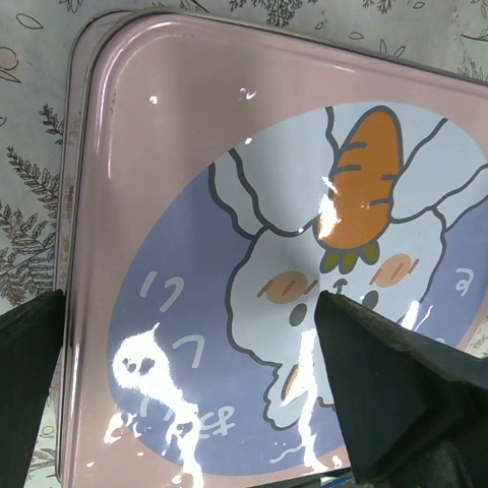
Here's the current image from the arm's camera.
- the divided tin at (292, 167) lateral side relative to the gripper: right
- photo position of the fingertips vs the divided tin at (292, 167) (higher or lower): lower
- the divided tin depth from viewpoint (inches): 5.1
